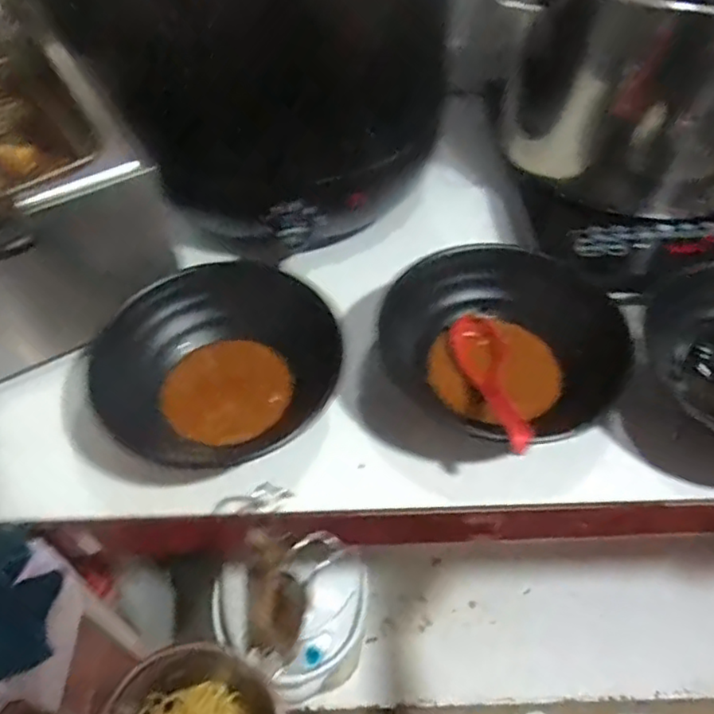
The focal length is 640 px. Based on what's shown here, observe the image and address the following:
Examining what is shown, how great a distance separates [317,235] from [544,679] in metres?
1.008

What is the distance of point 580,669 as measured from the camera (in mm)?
1212

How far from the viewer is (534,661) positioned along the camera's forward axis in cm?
122.0

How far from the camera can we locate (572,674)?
3.962ft

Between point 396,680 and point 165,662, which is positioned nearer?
point 165,662

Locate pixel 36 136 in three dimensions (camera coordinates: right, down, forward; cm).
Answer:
(-33.7, -23.2, 65.9)

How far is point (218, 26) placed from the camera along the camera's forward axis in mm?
478

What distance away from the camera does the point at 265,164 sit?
1.829 feet

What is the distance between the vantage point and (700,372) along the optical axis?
1.732ft

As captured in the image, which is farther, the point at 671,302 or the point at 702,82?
the point at 702,82

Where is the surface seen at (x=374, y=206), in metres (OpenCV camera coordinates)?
(0.016, -0.142, 0.598)

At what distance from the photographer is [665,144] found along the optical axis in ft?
2.225

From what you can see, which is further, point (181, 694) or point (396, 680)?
point (396, 680)

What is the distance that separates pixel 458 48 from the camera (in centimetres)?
74.3

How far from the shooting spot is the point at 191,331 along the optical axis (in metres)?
0.538

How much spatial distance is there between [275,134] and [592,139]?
1.276ft

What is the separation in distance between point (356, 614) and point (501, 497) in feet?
1.646

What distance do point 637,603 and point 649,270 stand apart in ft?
3.067

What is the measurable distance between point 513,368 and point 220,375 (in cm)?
25.0

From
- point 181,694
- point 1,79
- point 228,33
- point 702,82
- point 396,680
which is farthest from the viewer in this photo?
point 396,680

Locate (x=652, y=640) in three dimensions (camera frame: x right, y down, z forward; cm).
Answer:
(55.7, 53.4, 123.2)

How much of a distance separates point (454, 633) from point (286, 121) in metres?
1.050

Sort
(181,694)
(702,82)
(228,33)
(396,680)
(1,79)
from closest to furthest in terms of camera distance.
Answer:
1. (228,33)
2. (181,694)
3. (1,79)
4. (702,82)
5. (396,680)
